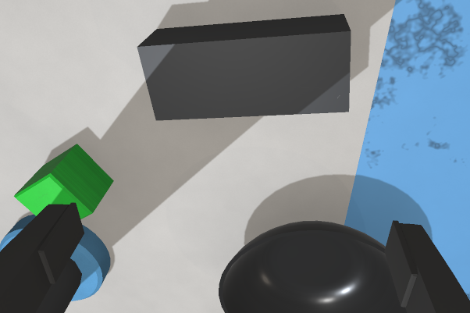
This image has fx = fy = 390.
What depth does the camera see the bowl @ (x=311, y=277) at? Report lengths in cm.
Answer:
32.7
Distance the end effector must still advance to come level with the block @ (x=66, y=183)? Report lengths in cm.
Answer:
10.9
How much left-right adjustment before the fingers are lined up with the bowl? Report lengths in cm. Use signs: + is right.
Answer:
+4.8
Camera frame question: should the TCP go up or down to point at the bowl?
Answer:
down
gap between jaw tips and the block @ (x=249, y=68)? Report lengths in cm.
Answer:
10.6
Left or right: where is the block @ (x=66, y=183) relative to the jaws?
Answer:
left
